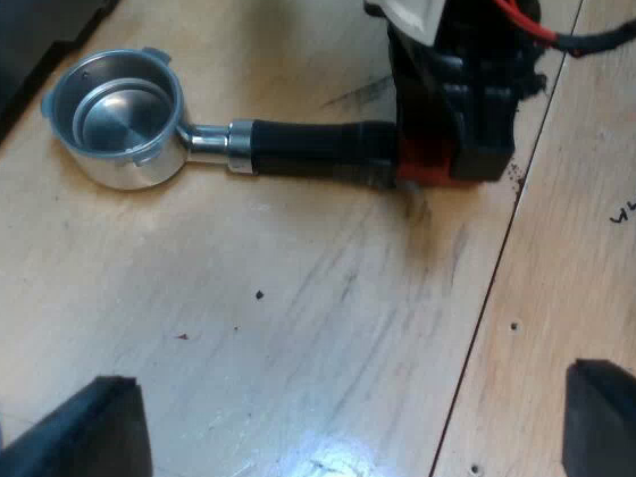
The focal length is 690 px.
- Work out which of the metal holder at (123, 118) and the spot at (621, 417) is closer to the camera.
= spot at (621, 417)
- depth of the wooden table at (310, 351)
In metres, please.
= 0.313
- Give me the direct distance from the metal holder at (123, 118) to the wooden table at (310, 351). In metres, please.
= 0.147
